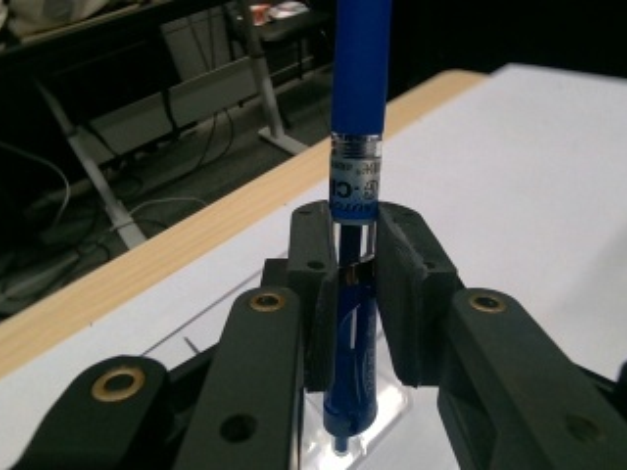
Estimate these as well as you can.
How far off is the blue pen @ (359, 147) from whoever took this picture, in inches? 3.4 inches
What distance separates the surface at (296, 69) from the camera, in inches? 89.4 inches
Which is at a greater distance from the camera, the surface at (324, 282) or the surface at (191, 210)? the surface at (191, 210)
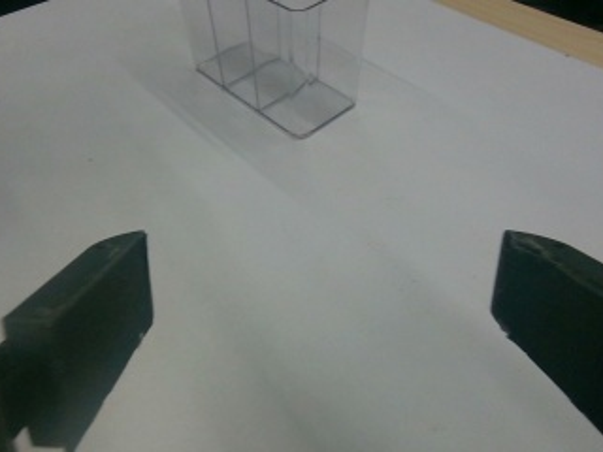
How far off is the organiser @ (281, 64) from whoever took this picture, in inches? 9.4 inches
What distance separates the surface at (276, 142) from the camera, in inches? 10.7 inches
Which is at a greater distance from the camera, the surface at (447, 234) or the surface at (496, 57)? the surface at (496, 57)
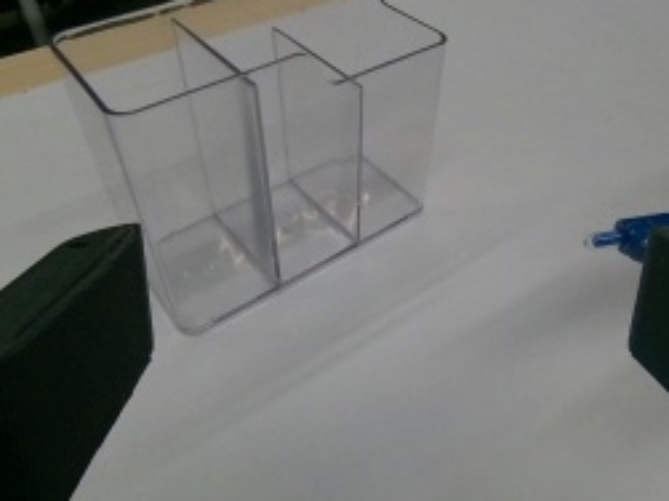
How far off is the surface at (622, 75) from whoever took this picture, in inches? 14.1 inches
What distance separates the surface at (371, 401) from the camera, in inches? 8.1 inches
